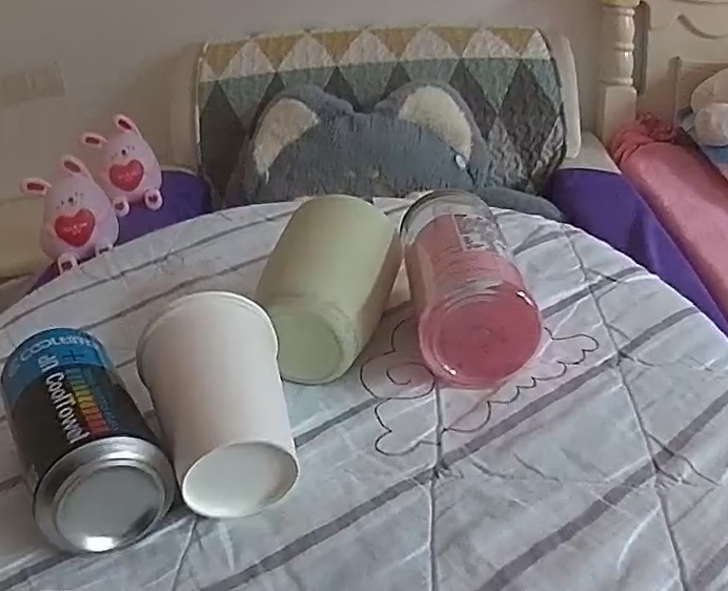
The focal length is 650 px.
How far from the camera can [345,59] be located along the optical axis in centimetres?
112.1

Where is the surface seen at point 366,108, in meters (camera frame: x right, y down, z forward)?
(0.010, -0.326, 1.101)

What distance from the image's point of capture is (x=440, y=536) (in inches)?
10.04

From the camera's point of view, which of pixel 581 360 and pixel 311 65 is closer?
pixel 581 360

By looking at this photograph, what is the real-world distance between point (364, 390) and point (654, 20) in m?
1.136

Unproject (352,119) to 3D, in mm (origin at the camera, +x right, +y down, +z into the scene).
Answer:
(-13, -285, 1022)

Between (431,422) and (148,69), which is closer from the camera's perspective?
(431,422)

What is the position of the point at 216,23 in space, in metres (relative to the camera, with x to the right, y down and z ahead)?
(-0.283, -0.574, 1.241)

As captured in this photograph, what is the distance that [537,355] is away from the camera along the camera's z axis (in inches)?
14.42

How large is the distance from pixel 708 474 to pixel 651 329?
126 mm

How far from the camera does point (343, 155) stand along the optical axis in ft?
3.303

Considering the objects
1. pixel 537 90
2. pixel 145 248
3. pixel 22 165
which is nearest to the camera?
pixel 145 248

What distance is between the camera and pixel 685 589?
0.722ft

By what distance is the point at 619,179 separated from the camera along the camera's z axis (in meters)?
1.010

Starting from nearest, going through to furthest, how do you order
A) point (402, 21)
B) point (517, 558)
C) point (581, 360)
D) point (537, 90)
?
1. point (517, 558)
2. point (581, 360)
3. point (537, 90)
4. point (402, 21)

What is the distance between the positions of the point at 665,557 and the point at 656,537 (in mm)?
11

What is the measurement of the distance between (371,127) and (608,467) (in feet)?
2.653

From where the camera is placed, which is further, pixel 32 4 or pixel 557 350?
pixel 32 4

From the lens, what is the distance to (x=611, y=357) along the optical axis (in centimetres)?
36.2

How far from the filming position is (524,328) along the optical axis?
32.7cm

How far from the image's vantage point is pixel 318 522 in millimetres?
267

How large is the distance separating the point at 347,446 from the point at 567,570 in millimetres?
123

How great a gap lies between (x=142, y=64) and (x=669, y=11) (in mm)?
1074
